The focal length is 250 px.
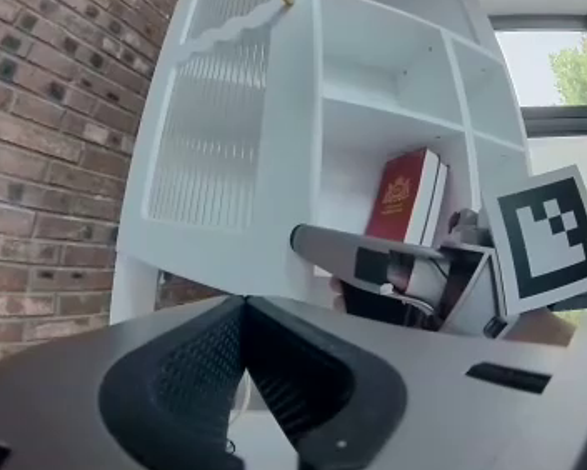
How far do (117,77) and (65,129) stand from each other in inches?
7.94

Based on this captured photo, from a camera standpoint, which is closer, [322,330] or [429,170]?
[322,330]

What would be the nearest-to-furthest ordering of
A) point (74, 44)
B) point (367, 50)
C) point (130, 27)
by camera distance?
1. point (74, 44)
2. point (130, 27)
3. point (367, 50)

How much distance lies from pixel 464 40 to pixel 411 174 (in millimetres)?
464

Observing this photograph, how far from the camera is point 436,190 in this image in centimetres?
56.1

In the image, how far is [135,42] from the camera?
46.6cm

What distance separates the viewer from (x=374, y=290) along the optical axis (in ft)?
0.51

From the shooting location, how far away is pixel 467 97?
74.7cm

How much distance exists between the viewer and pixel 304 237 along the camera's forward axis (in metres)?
0.19

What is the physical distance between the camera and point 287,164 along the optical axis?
8.07 inches

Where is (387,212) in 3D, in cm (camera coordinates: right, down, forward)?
(23.6, -5.0, 62.5)

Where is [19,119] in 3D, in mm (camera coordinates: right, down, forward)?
(-533, -192, 277)

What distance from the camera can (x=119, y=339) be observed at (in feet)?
0.22

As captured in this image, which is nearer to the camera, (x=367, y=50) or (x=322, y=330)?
(x=322, y=330)

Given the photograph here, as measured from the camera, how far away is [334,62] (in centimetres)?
68.3

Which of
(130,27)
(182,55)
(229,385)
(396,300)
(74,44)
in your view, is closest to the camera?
(229,385)

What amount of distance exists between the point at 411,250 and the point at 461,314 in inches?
1.74

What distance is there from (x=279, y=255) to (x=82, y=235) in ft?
1.74

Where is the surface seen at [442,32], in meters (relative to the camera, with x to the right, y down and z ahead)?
(0.450, -0.527, 0.518)

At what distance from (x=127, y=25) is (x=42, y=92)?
1.045 ft

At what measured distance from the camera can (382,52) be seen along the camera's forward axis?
63.1cm

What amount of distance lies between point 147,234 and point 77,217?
331 mm

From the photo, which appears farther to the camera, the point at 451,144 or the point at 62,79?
the point at 451,144
